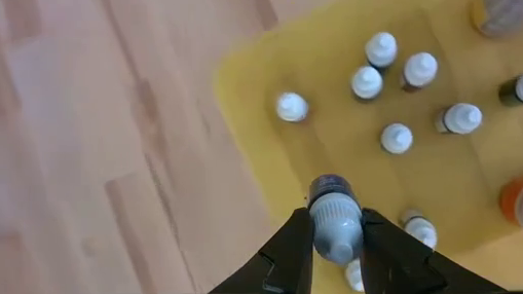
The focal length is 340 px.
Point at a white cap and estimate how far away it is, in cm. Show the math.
Position in the image: (397, 138)
Edge pixels: (381, 138), (412, 138)
Span in the image = 412 - 381 = 31 px
True span ≈ 1.9 cm
Distance from the camera = focal length * true span / span in the image = 340 * 1.9 / 31 = 20.8 cm
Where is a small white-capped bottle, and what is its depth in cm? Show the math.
Position in the image: (458, 120)
Edge pixels: (459, 103), (459, 134)
Span in the image = 134 - 103 = 31 px
True span ≈ 1.8 cm
Distance from the camera = focal length * true span / span in the image = 340 * 1.8 / 31 = 19.7 cm
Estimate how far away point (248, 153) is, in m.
0.250
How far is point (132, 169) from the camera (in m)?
0.262
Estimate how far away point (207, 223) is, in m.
0.258
